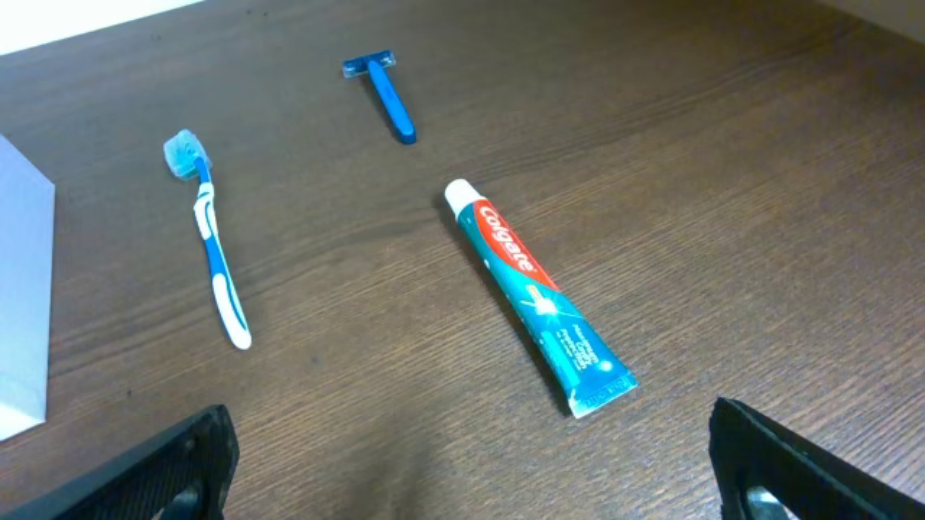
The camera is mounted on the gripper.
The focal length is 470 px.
Would a leftward sideways sweep of the gripper, in the camera's view, be the direction that could clip the toothpaste?
A) yes B) no
B)
From the wrist camera's view, if the gripper slides right, is it moving away from or toward the toothpaste?
A) toward B) away from
A)
